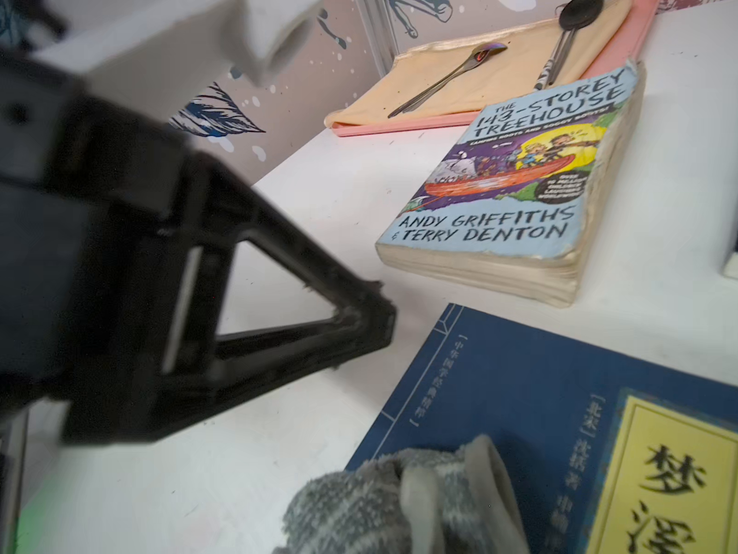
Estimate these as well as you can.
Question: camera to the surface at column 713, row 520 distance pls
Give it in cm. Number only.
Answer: 7.3

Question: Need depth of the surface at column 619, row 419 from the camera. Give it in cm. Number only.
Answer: 9.6

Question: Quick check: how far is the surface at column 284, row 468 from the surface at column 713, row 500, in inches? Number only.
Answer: 5.8

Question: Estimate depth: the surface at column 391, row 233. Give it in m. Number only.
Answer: 0.205

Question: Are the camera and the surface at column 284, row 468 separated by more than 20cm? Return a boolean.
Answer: False

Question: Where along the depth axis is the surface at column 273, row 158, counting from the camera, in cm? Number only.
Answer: 55.0

